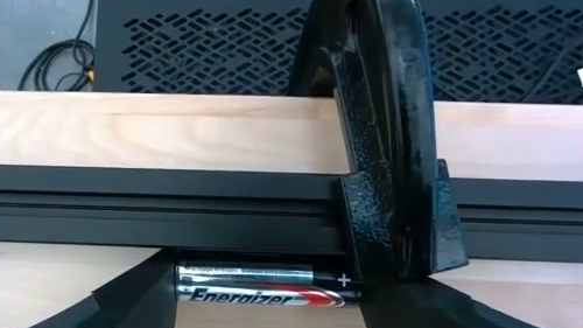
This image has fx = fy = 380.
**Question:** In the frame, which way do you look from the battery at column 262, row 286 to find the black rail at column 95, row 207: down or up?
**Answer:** Up

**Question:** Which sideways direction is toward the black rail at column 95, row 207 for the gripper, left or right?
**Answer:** Left

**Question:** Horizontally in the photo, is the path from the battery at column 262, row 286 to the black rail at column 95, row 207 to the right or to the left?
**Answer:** Left

